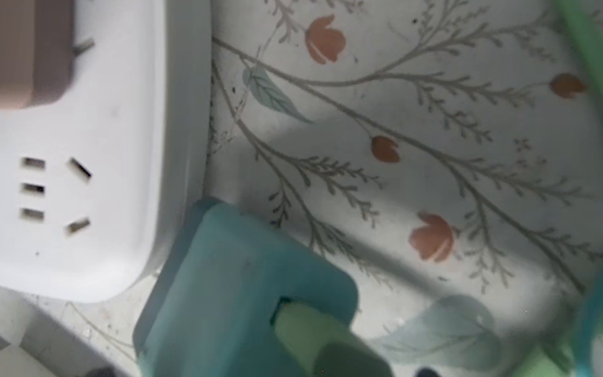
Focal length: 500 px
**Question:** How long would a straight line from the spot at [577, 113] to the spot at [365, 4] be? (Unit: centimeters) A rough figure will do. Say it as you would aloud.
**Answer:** Six centimetres.

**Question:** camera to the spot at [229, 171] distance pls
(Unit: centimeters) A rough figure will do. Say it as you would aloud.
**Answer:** Fifteen centimetres.

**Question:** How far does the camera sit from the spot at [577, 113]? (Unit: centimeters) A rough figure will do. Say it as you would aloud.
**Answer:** Twelve centimetres.

